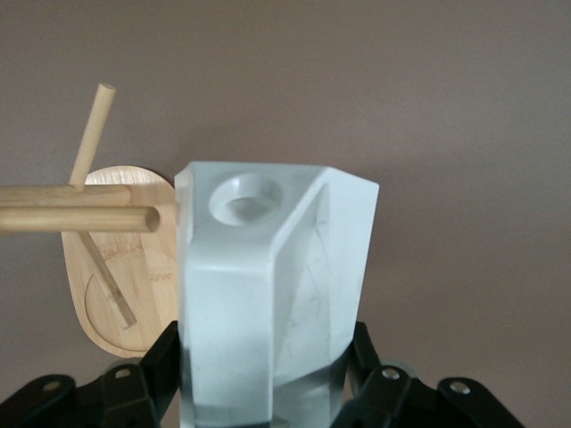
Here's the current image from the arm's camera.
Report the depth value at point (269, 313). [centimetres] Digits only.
9.4
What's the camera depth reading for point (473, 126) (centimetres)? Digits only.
45.8
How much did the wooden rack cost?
Can't tell from the photo.
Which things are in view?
A white angular object, a wooden stand with pegs, black gripper fingers, and a plain brownish-grey surface.
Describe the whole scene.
Two black gripper fingers reach in from the bottom edge, on either side of a white, angular object with a round recess in its top. Behind it to the left is a light wooden stand with a rounded base and several round pegs. The background is a plain brownish-grey surface.
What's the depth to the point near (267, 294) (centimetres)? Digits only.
9.1
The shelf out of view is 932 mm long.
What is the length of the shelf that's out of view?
932 mm
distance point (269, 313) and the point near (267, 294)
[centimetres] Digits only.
0.6
